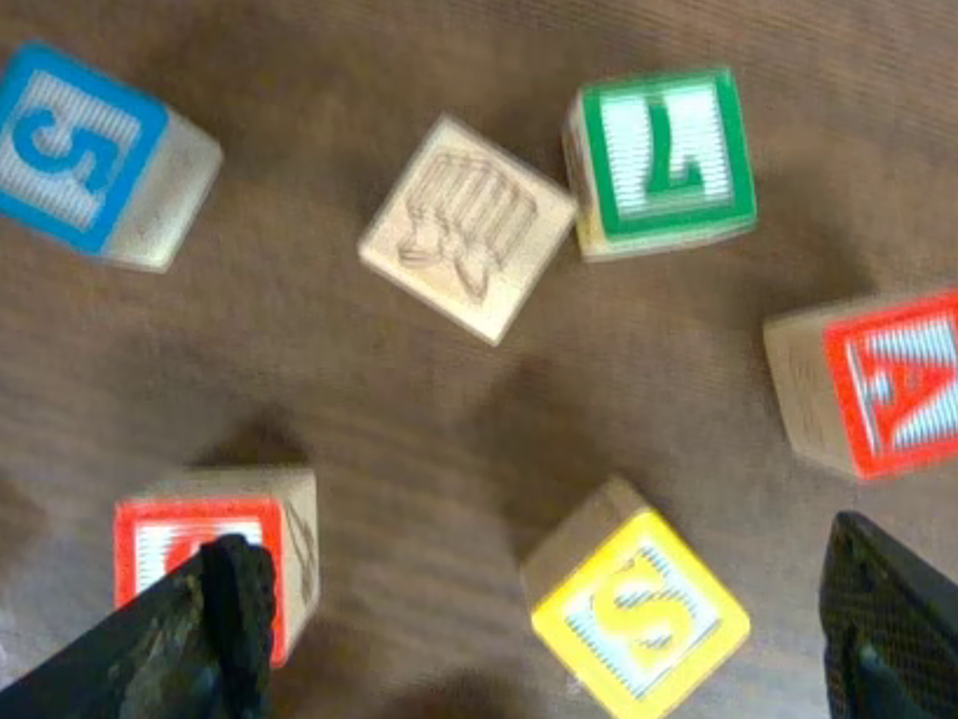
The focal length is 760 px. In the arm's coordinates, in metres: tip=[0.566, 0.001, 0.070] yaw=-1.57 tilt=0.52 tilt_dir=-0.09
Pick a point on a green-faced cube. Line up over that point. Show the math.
Green-faced cube: pixel (657, 148)
Where the gripper would land: (497, 472)
Gap right in the image ≈ 0.029 m
Gap up in the image ≈ 0.066 m
Image right, in the arm's axes = (cos(yaw), sin(yaw)) = (cos(-1.57), sin(-1.57)) = (0.001, -1.000)
Image up, in the arm's axes = (-sin(yaw), cos(yaw)) = (1.000, 0.001)
Move = gap right × image right + gap up × image up = 0.029 × (0.001, -1.000) + 0.066 × (1.000, 0.001) = (0.066, -0.029) m
New position = tip + move = (0.566, 0.001) + (0.066, -0.029) = (0.632, -0.028) m
Length of the move = √(0.066² + (-0.029)²) = 0.072 m
Already lined up (within 0.02 m)? 0.072 ≥ 0.02, so no
